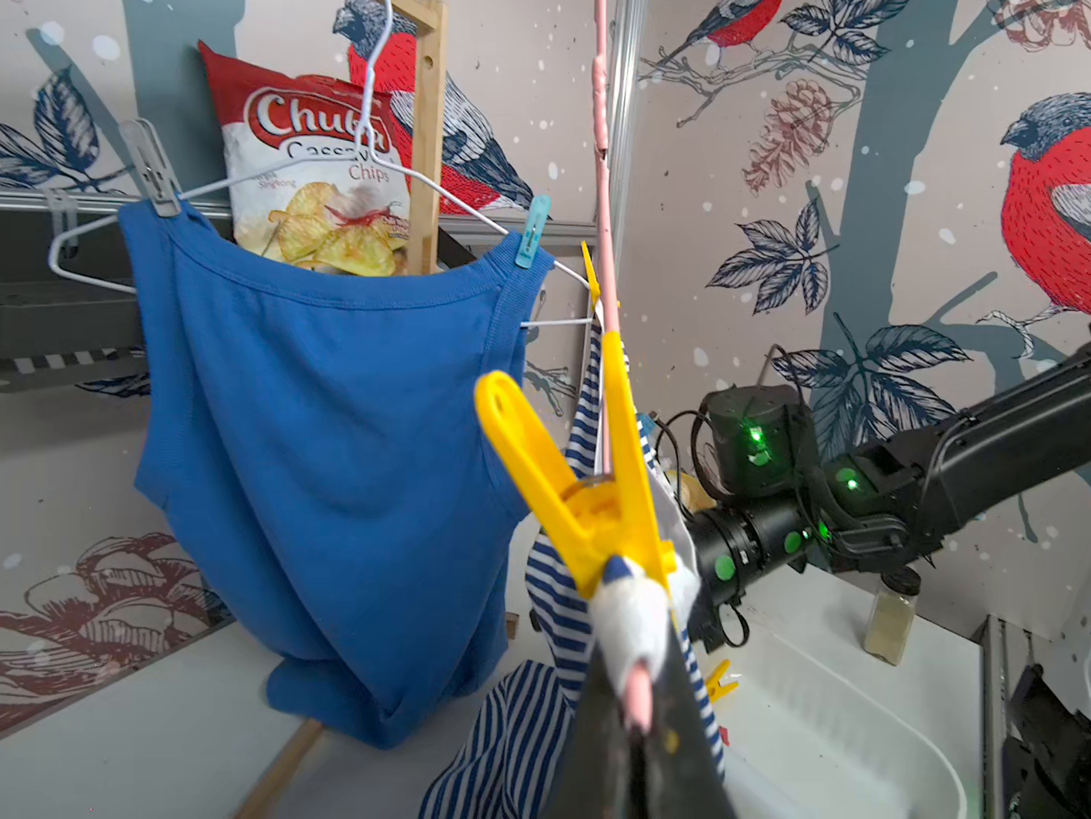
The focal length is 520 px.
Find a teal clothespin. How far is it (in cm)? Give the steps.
Position in the image: (535, 236)
Edge pixels: (522, 267), (543, 196)
Apparent span = √((543 - 522)² + (267 - 196)²) = 74 px
Real span ≈ 5.5 cm
Depth = focal length × real span / apparent span = 520 × 5.5 / 74 = 38.6 cm
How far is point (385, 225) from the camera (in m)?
0.531
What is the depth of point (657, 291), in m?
0.974
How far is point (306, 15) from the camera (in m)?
0.548
